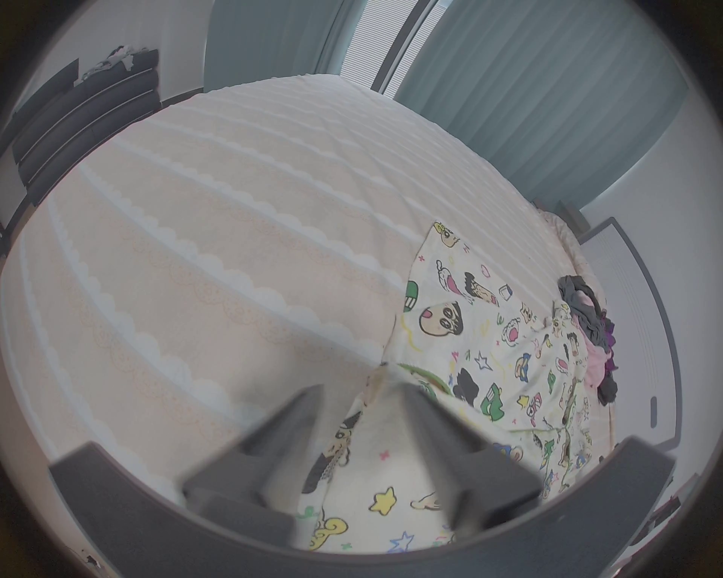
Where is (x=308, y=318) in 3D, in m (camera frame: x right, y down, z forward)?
(-0.039, 0.023, 0.143)

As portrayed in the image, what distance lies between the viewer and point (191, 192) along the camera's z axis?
148mm

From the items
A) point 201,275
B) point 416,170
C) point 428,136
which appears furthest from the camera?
point 428,136

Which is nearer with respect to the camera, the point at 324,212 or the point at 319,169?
the point at 324,212

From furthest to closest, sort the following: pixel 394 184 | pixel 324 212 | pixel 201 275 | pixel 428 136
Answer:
pixel 428 136 > pixel 394 184 > pixel 324 212 > pixel 201 275

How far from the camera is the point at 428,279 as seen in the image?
205mm

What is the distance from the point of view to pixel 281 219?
0.17m

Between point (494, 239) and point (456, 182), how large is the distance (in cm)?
17.5

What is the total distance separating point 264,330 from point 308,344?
33mm

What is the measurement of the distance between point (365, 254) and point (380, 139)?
33.5 centimetres

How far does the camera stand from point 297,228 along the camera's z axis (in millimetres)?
176

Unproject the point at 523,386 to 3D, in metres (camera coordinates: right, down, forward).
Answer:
(0.209, 0.125, 0.189)

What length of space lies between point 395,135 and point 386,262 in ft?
1.41

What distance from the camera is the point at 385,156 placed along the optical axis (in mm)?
323

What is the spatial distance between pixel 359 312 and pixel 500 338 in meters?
0.19

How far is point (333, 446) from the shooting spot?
0.352ft

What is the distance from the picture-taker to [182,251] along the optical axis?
0.12 meters

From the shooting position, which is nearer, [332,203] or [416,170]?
[332,203]

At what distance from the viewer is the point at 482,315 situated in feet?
0.69

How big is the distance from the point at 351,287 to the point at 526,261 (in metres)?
0.47

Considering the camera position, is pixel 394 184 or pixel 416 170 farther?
pixel 416 170

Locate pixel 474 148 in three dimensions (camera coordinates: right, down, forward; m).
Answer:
(0.771, -0.948, 1.026)

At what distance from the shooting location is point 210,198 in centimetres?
15.4
